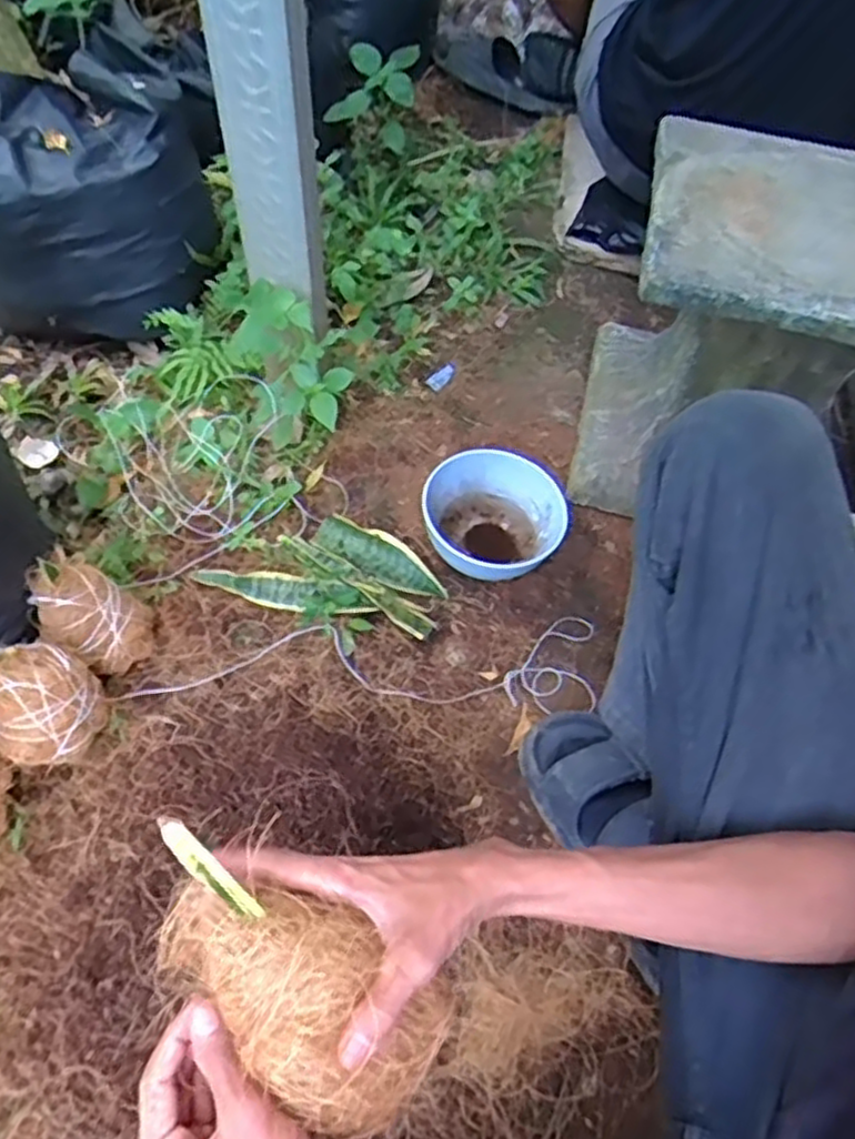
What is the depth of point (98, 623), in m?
0.659
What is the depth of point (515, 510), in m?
0.767
